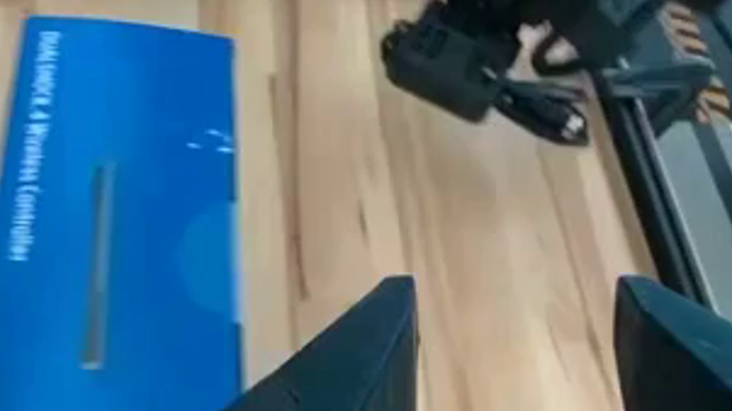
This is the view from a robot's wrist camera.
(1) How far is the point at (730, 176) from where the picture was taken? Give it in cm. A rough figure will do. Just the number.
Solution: 186
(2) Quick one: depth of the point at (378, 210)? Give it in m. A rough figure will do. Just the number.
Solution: 0.48
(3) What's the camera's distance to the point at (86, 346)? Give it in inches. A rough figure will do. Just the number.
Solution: 8
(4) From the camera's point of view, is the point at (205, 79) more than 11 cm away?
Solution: Yes.
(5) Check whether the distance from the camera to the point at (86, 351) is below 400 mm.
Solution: Yes.
